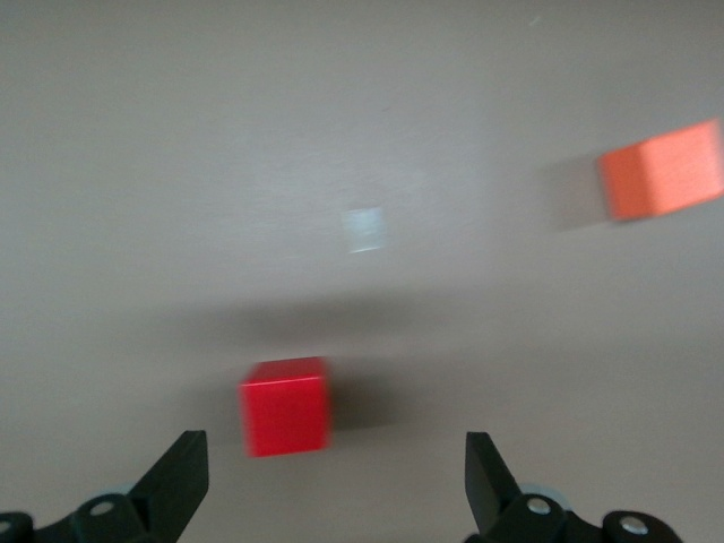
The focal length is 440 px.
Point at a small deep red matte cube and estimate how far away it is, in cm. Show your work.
Position in the image: (283, 395)
Edges: (279, 361), (289, 452)
Apparent size = sqrt((289 - 279)**2 + (452 - 361)**2) = 92 px
Physical size ~ 6.0 cm
Distance = focal length * physical size / apparent size = 440 * 6.0 / 92 = 28.7 cm
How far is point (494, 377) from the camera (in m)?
0.33
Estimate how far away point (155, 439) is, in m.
0.32
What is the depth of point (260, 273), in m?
0.31
